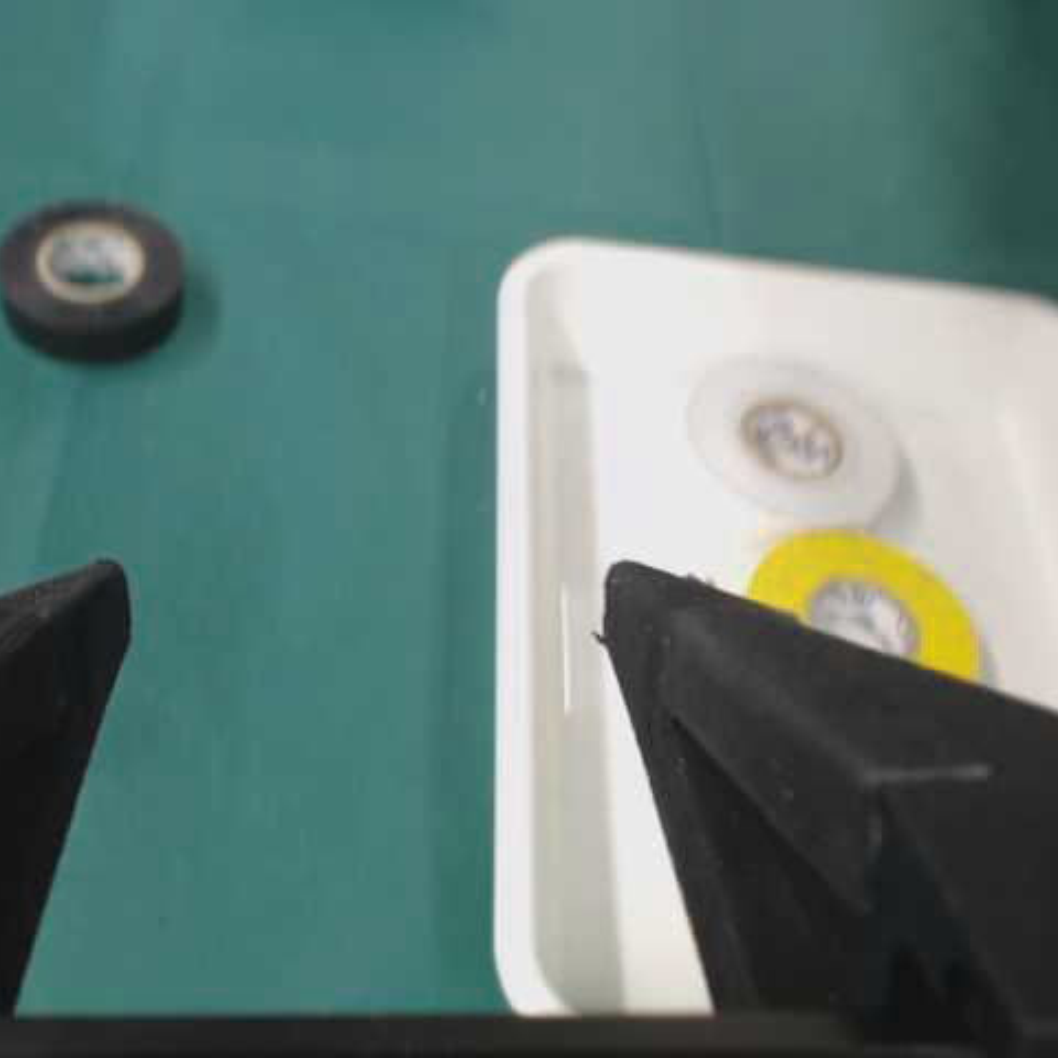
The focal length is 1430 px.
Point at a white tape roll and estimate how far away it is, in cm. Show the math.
Location: (781, 430)
Edges: (702, 382), (886, 504)
Span in pixels = √((886 − 702)² + (504 − 382)²) = 221 px
True span ≈ 7.9 cm
Depth = focal length × true span / span in pixels = 1430 × 7.9 / 221 = 51.1 cm
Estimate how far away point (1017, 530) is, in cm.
50.8
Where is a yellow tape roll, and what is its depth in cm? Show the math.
Location: (849, 585)
Edges: (768, 555), (975, 631)
Span in pixels = √((975 − 768)² + (631 − 555)²) = 221 px
True span ≈ 6.8 cm
Depth = focal length × true span / span in pixels = 1430 × 6.8 / 221 = 44.0 cm
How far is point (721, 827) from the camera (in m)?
0.13
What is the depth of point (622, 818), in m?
0.42
